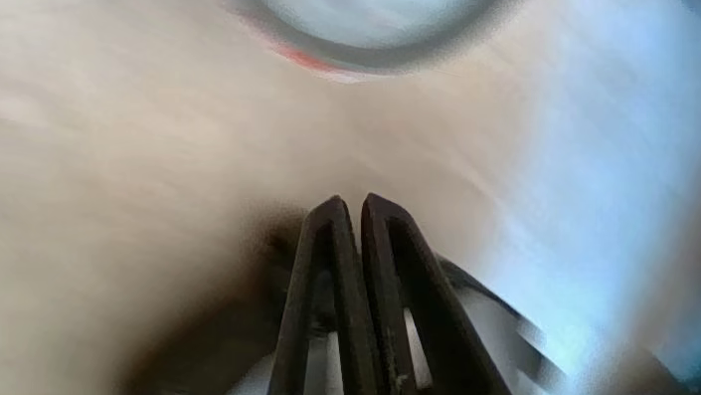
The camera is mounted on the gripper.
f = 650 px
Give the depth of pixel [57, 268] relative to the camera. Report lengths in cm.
Roughly 66.8 centimetres.
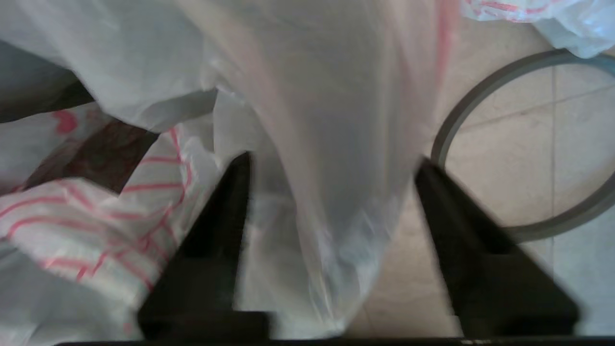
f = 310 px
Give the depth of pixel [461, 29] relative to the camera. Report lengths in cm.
Roughly 33.6 centimetres.
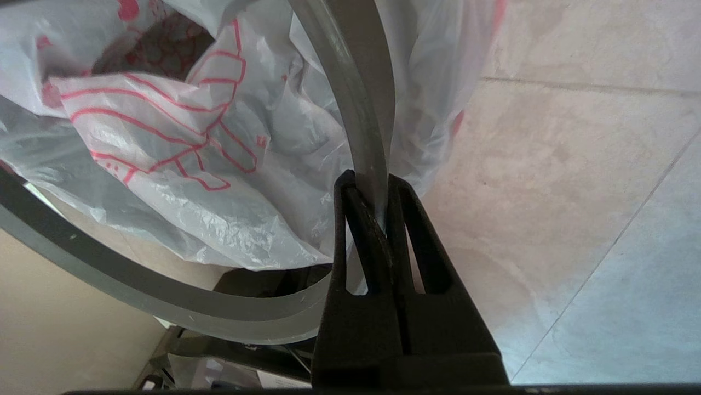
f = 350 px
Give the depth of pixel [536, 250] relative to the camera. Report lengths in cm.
Roughly 54.5 centimetres.
